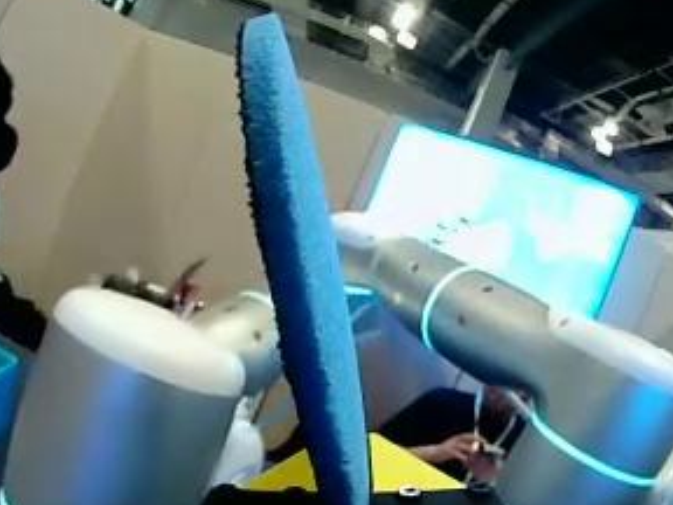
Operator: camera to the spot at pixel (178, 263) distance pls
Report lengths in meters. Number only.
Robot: 2.40
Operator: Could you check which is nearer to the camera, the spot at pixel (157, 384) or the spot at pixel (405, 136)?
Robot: spot at pixel (157, 384)
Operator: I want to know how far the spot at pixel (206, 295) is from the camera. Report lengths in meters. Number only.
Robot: 2.39
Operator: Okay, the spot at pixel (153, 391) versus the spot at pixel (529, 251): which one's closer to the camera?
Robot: spot at pixel (153, 391)
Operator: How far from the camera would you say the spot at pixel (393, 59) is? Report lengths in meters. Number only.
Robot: 7.27
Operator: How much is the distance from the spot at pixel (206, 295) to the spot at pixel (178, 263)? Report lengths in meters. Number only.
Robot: 0.22
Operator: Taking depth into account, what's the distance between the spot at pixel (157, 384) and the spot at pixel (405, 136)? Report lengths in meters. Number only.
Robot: 2.01
